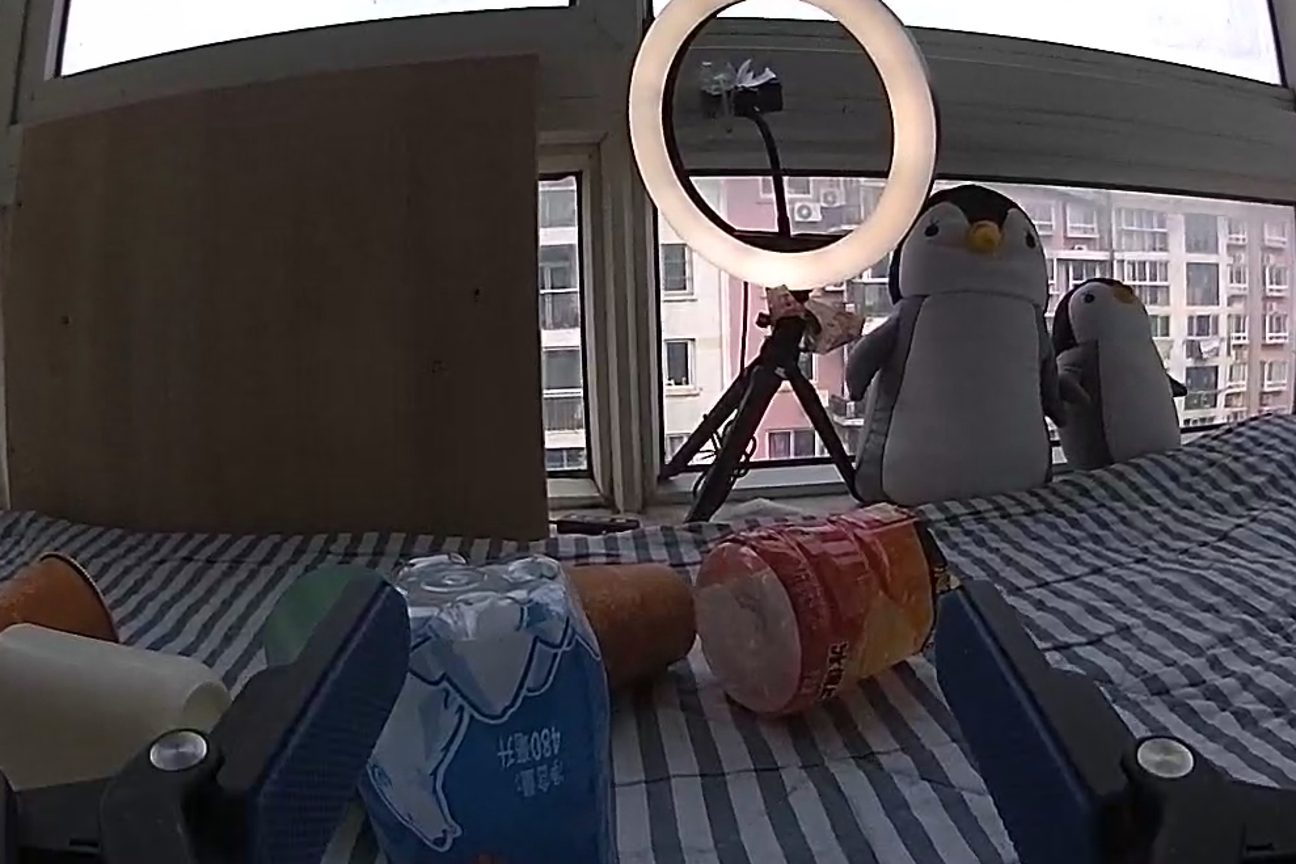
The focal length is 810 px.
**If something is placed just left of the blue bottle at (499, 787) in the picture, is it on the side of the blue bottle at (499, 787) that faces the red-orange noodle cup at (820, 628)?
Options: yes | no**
no

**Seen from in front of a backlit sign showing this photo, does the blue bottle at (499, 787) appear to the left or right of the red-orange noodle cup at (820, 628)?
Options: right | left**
left

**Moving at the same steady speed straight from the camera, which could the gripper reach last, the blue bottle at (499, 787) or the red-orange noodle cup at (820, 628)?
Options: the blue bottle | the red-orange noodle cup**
the red-orange noodle cup

